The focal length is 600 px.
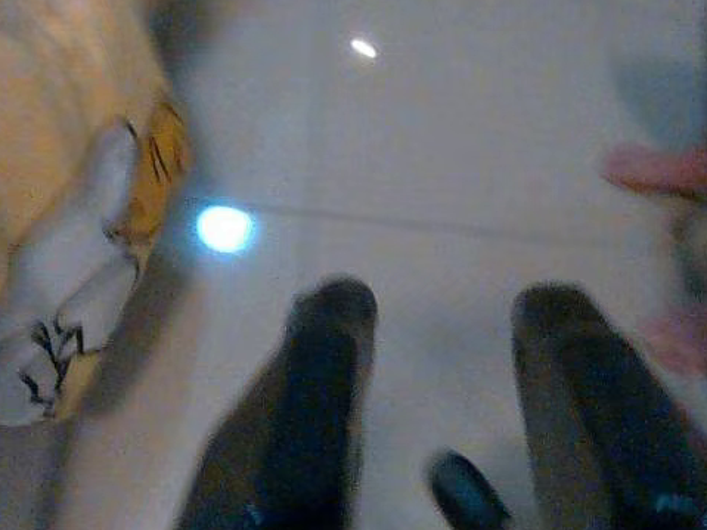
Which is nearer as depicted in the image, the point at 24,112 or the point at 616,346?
the point at 616,346

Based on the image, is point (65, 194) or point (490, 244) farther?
point (490, 244)

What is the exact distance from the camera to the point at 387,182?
35.44 inches

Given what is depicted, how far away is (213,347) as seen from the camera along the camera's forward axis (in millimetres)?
771

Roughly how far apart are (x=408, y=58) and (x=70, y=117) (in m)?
0.65

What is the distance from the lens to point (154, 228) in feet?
1.96

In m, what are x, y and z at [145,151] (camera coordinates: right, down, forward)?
(-0.192, -0.106, 0.563)

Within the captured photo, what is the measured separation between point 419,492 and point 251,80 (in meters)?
0.64

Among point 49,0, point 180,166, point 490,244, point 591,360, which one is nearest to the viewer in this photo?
point 591,360

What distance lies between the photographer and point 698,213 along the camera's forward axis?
3.096 feet

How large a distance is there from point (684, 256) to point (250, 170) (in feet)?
2.29

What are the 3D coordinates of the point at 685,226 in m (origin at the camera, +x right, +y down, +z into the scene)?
(0.554, -0.064, 0.963)

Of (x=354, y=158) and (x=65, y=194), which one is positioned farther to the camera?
(x=354, y=158)

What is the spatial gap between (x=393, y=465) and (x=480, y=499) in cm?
11.1

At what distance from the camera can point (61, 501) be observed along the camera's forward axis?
68.3 centimetres

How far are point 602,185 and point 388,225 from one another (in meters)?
0.38

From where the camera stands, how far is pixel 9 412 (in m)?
0.49

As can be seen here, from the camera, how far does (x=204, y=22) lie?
954 millimetres

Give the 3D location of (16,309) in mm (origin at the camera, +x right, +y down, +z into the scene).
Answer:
(-254, 33, 470)

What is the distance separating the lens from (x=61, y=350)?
1.715ft

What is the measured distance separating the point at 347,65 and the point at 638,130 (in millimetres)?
530

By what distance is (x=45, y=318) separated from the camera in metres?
0.50

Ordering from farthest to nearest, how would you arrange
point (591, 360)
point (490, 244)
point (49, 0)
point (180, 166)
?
point (490, 244) > point (180, 166) > point (49, 0) > point (591, 360)
